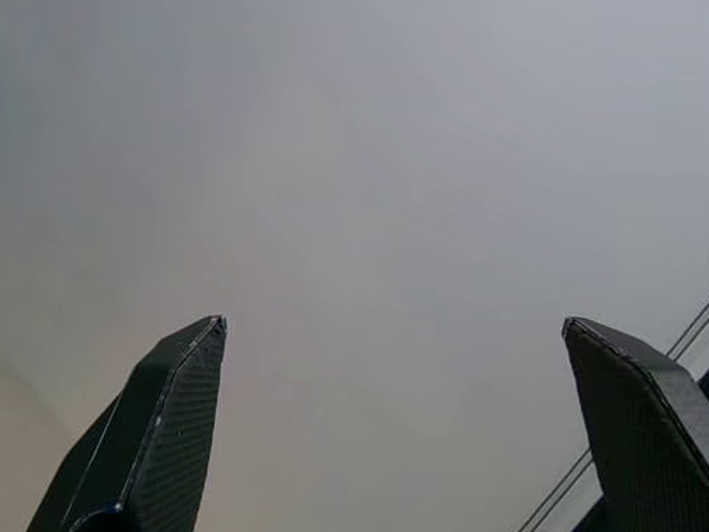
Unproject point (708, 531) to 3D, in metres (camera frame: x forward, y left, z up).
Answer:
(0.068, -0.042, -0.032)

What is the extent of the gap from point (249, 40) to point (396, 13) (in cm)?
21.9

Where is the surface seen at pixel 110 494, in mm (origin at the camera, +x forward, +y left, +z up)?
(66, 29, -27)

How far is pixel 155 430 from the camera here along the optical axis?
76 millimetres

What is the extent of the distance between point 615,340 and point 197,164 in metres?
0.815

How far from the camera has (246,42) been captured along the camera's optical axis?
2.728 ft

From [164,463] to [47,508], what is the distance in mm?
16

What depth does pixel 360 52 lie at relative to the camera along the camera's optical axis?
80.4cm

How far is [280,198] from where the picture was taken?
0.816m

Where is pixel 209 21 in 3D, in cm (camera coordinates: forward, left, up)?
(84.4, 21.8, 36.8)

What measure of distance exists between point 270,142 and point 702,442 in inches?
31.24

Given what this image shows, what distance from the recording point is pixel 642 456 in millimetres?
82

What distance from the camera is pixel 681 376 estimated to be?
0.273ft

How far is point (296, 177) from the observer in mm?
813

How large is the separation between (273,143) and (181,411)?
767 mm

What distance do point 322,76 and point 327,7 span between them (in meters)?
0.101

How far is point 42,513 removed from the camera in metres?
0.066

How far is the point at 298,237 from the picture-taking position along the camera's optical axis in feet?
2.659
